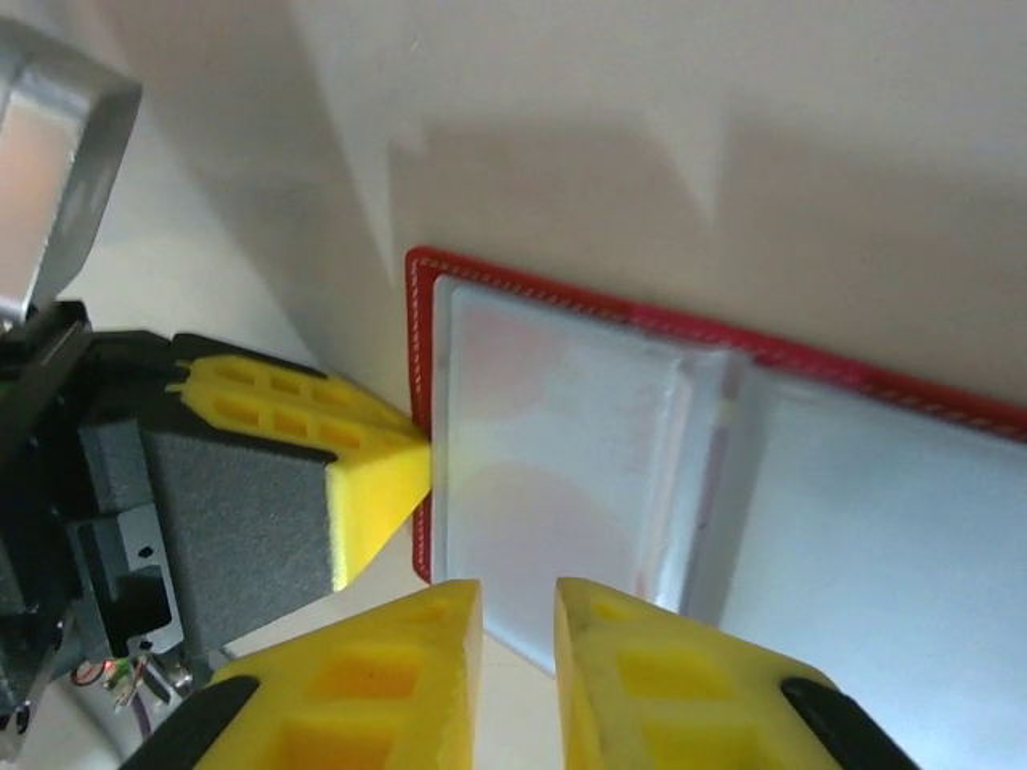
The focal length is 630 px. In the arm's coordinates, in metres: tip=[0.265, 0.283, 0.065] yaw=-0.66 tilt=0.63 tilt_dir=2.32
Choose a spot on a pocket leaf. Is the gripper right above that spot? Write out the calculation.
Pocket leaf: pixel (546, 466)
Where the gripper would land: (637, 497)
Offset right in the picture ≈ -0.021 m
Offset up in the picture ≈ 0.000 m
Picture right, in the arm's axes = (cos(yaw), sin(yaw)) = (cos(-0.66), sin(-0.66)) = (0.790, -0.613)
Picture up, in the arm's axes = (-sin(yaw), cos(yaw)) = (0.613, 0.790)
Move = offset right × picture right + offset up × picture up = -0.021 × (0.790, -0.613) + 0.000 × (0.613, 0.790) = (-0.017, 0.013) m
Target = tip + move = (0.265, 0.283) + (-0.017, 0.013) = (0.248, 0.296) m
Length of the move = √((-0.017)² + 0.013²) = 0.021 m
Lined up (within 0.02 m)? 0.021 ≥ 0.02, so no
